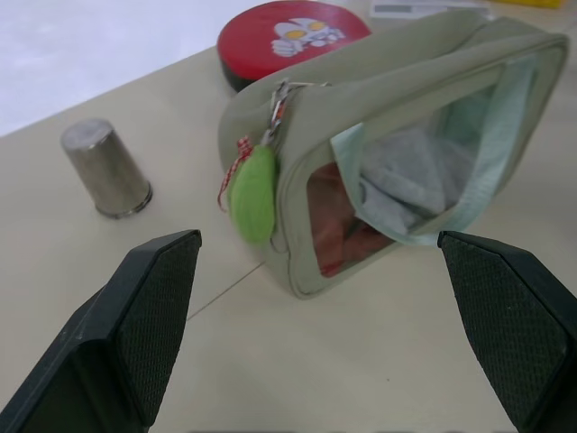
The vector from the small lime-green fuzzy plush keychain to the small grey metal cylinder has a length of 217 millimeters.
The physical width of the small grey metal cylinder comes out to 53 millimeters.
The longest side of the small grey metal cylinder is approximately 102 millimeters.
